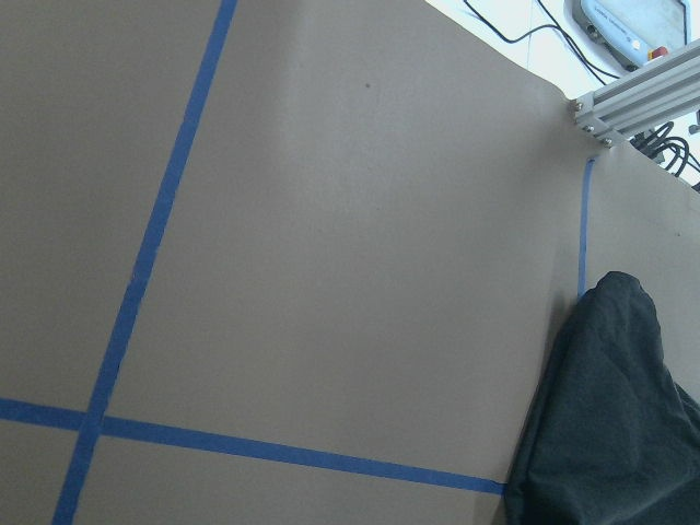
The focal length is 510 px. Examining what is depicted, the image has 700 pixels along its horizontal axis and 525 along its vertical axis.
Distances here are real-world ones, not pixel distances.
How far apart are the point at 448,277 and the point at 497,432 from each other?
13.2 centimetres

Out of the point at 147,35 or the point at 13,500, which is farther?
the point at 147,35

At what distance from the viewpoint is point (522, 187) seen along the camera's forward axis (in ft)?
1.60

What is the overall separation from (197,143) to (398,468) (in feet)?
0.85

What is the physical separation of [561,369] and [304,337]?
252 millimetres

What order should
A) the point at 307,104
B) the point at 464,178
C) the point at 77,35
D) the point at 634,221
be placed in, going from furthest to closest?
the point at 634,221, the point at 464,178, the point at 307,104, the point at 77,35

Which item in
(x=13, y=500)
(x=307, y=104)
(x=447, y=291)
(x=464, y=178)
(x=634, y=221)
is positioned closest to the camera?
(x=13, y=500)

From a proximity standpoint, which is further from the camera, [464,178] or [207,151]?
[464,178]

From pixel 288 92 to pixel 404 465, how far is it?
0.28 metres

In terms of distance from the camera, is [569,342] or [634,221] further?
[634,221]

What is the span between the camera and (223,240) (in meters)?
0.33

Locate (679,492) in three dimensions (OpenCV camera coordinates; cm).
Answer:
(34.2, 23.6, 52.4)

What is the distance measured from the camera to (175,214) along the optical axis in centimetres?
31.3

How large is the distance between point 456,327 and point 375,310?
7.8 centimetres

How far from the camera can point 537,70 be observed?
2.365ft

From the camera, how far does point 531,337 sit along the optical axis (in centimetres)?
45.4

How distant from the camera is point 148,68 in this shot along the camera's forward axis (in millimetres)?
320

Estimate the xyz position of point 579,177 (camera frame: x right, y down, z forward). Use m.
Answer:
(0.242, -0.093, 0.539)

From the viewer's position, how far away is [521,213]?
479 millimetres

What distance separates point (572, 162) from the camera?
53.6cm

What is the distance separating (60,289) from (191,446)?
0.11 m

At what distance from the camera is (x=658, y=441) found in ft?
1.70

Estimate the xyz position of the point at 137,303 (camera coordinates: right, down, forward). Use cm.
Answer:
(-12.3, 2.2, 29.2)
